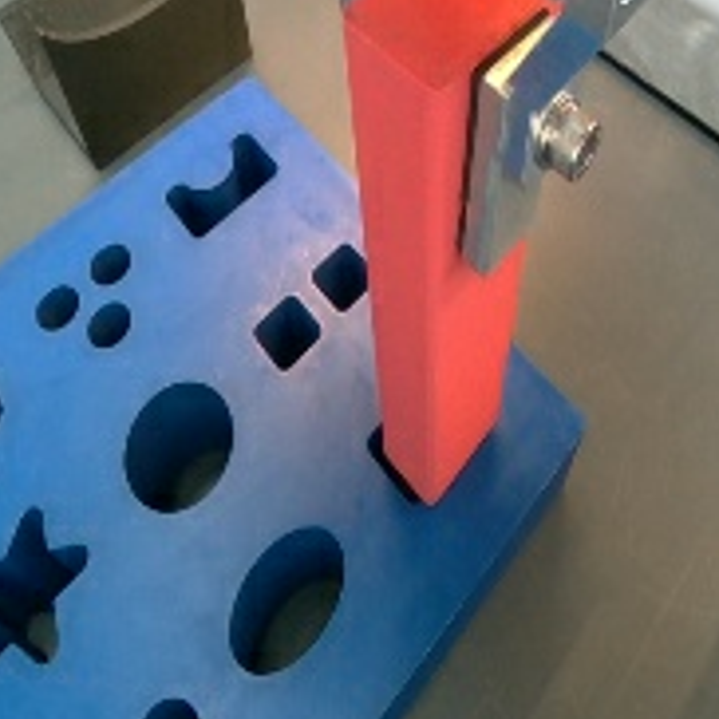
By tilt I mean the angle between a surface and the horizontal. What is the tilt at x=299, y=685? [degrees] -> 1
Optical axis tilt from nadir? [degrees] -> 30
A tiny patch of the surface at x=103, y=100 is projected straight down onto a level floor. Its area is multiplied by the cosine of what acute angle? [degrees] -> 89
